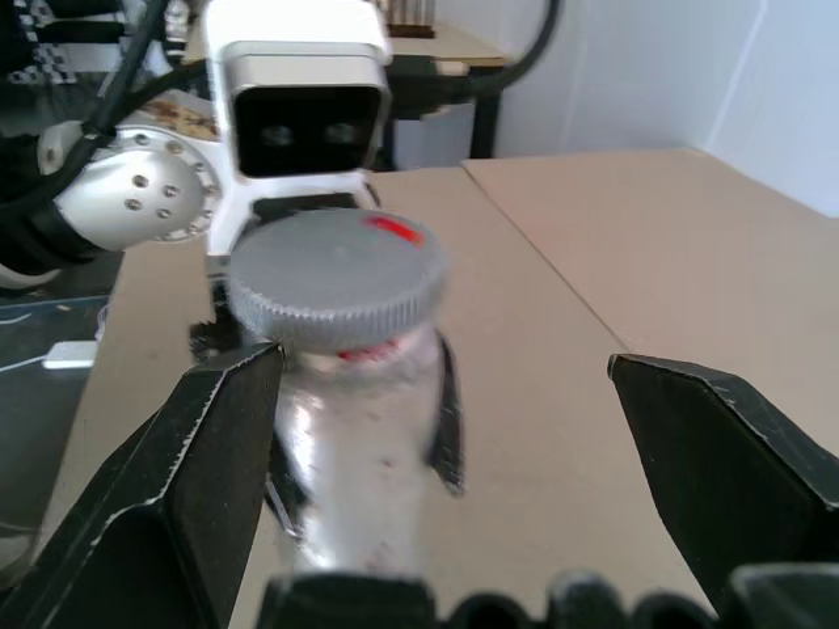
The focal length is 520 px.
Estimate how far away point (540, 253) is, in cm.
54.0
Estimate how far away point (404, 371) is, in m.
0.116
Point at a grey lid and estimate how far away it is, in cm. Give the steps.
Location: (324, 281)
Edges: (228, 281), (445, 281)
Size in the image = 445 - 228 = 217 px
True size ≈ 4.7 cm
Depth = focal length × true size / size in the image = 520 × 4.7 / 217 = 11.3 cm
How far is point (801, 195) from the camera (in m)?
0.702
